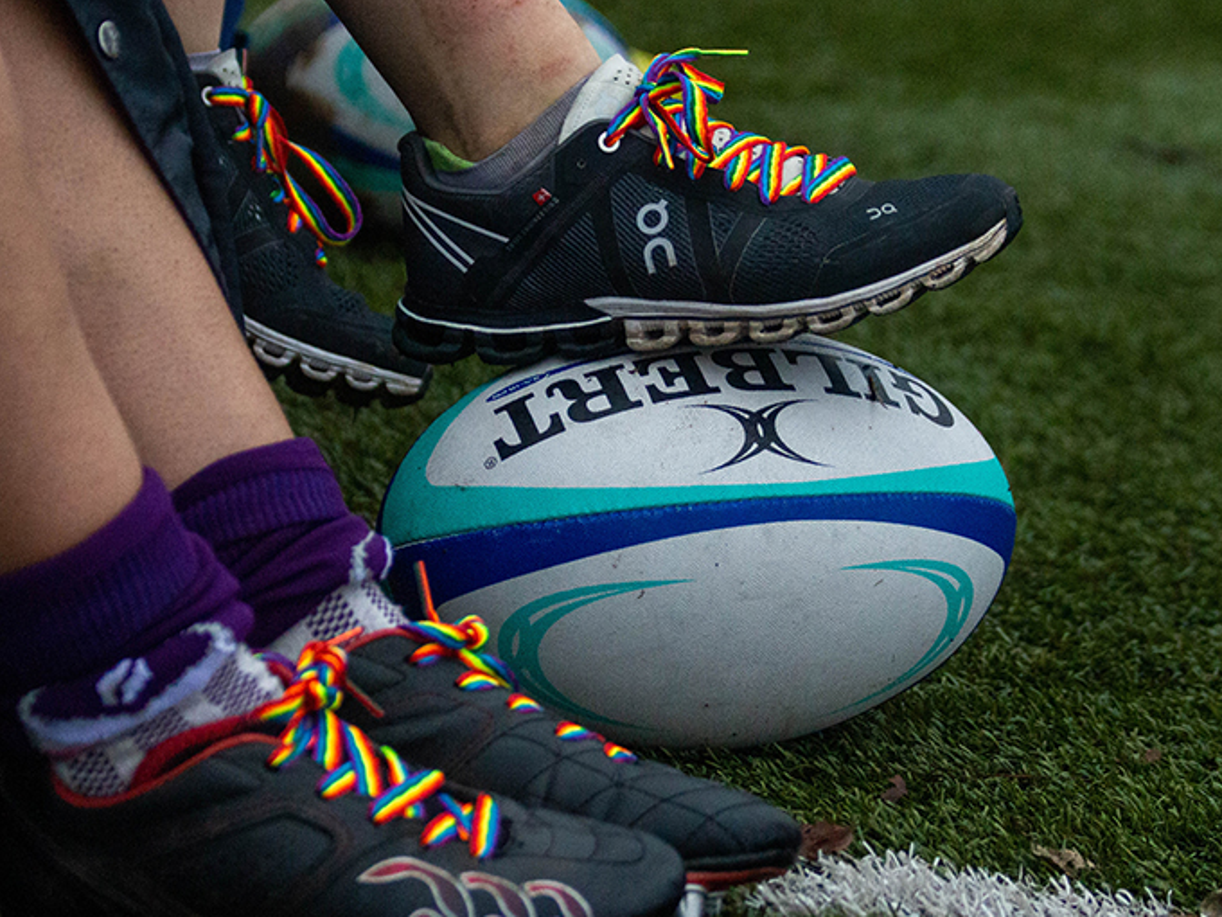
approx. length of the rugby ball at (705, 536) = 11.2 inches
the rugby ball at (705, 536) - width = 7.0 inches
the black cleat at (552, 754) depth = 33.8 inches
